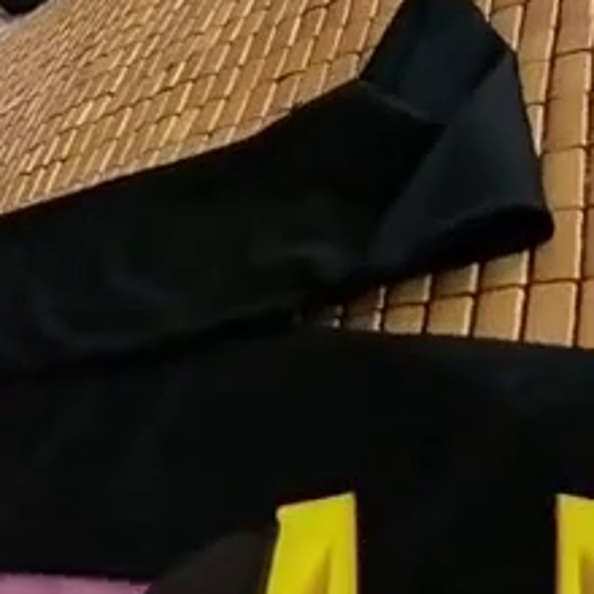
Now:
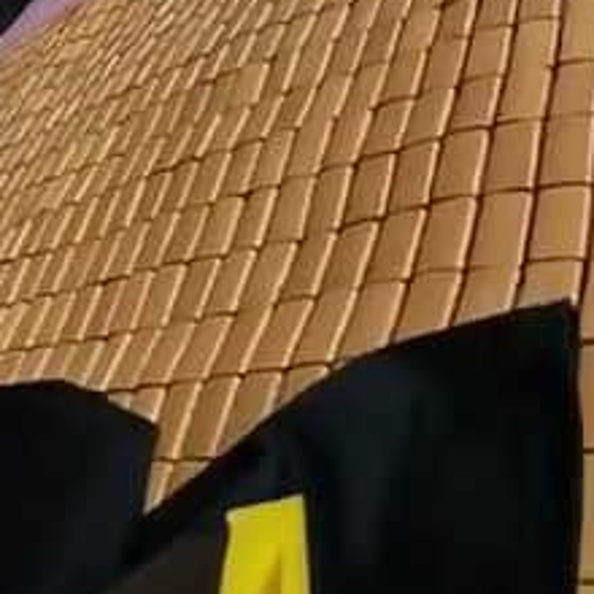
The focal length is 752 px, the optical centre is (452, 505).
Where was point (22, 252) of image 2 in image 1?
[183, 80]
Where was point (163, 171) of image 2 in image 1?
[316, 9]
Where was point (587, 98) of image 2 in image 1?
out of view
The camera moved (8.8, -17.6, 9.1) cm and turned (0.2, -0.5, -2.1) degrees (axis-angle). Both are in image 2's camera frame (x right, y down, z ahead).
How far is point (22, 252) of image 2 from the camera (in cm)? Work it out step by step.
Same point in image 1: (183, 80)
Lens distortion: too large to triangulate
Estimated depth ≈ 43.7 cm
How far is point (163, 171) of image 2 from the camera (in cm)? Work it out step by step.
Same point in image 1: (316, 9)
Lens distortion: too large to triangulate
Estimated depth ≈ 40.2 cm
